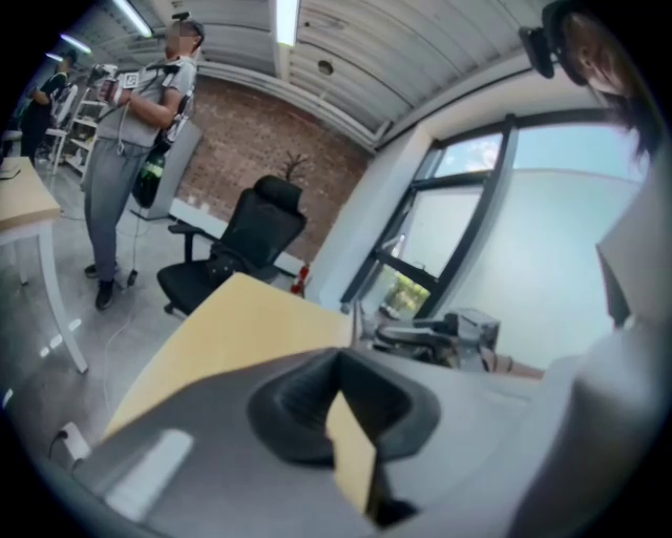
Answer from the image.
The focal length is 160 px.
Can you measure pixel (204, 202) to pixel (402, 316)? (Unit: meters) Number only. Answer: 3.2
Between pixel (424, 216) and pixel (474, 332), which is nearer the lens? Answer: pixel (474, 332)
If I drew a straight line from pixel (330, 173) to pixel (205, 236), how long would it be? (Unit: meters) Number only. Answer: 2.3
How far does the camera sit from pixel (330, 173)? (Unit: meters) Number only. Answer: 2.4
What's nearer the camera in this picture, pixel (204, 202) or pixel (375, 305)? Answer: pixel (375, 305)
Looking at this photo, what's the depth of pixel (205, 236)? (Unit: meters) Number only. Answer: 2.1
